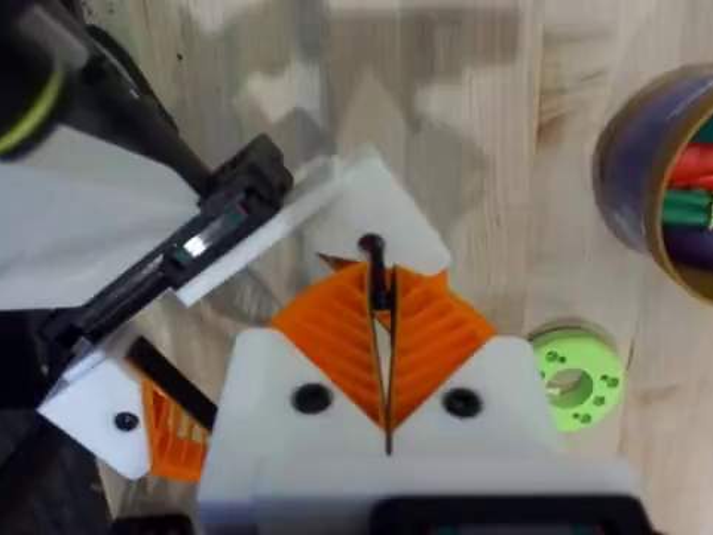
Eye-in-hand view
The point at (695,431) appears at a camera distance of 18 inches.
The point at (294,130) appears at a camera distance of 14 inches.
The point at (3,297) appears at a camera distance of 6 inches.
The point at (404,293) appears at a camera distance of 7 inches.
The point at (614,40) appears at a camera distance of 14 inches.
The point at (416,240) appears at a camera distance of 8 inches.
